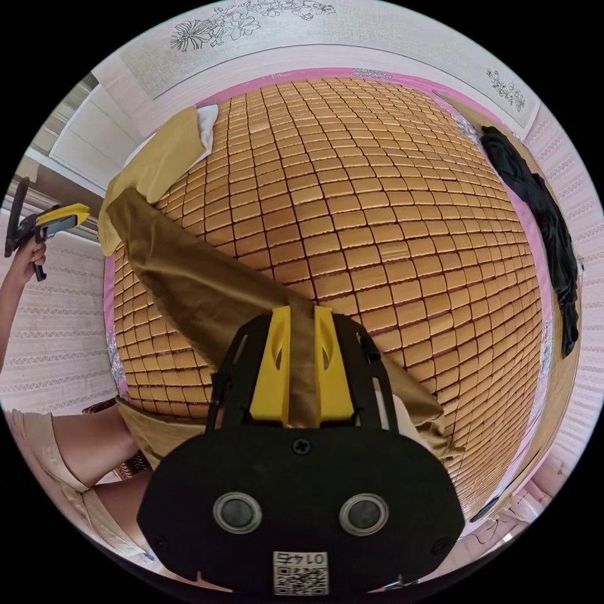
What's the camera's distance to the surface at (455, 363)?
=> 15.7cm
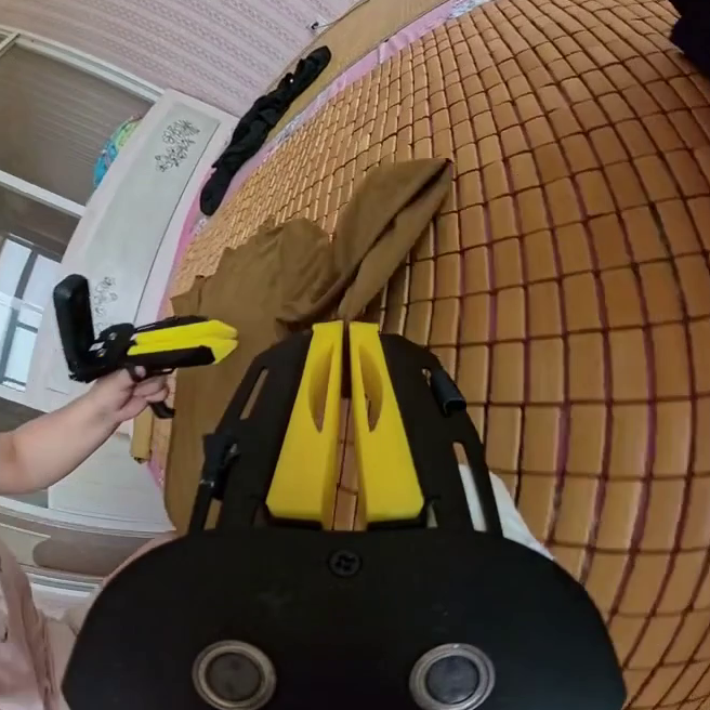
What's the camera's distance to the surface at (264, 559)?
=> 4.7cm
